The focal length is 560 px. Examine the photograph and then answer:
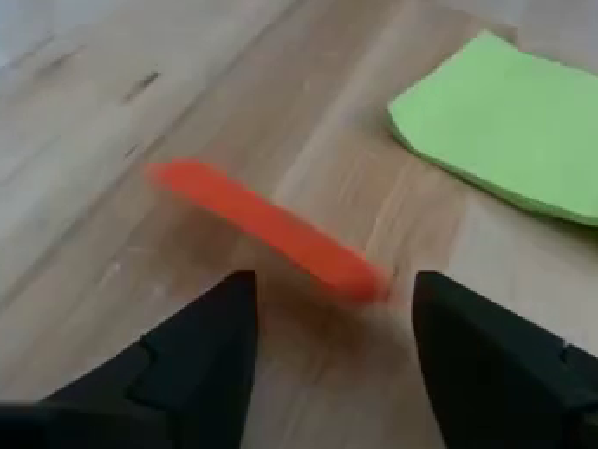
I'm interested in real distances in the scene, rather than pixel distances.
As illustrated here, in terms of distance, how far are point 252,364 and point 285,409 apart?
0.010m

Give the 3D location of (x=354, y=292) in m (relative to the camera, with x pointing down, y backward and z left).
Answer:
(0.014, -0.114, -0.011)

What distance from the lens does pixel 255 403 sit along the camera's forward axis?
10.1cm

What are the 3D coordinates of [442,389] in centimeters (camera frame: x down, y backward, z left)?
(2.7, -9.2, -2.3)

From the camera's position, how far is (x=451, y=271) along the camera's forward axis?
12.1cm

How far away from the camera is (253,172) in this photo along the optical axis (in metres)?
0.136

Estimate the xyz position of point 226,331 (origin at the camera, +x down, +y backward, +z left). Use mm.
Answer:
(15, -80, 10)

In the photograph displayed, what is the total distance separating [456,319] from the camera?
8.6cm

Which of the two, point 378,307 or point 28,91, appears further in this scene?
point 28,91

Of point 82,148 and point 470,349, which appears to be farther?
point 82,148

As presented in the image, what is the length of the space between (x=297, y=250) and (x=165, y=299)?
0.028 m

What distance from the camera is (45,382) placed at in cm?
9.9

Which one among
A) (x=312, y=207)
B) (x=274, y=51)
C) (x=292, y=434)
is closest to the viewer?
(x=292, y=434)

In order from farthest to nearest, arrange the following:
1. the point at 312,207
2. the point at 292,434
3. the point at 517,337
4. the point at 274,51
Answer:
the point at 274,51 → the point at 312,207 → the point at 292,434 → the point at 517,337

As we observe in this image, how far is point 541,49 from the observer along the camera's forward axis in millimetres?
176

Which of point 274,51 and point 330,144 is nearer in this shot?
point 330,144

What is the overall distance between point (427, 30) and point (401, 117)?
0.049 m

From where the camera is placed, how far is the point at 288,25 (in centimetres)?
17.6

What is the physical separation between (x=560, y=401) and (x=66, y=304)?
88 millimetres

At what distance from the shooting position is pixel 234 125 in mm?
146

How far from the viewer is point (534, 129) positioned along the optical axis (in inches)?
5.80

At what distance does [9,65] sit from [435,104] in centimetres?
11.9
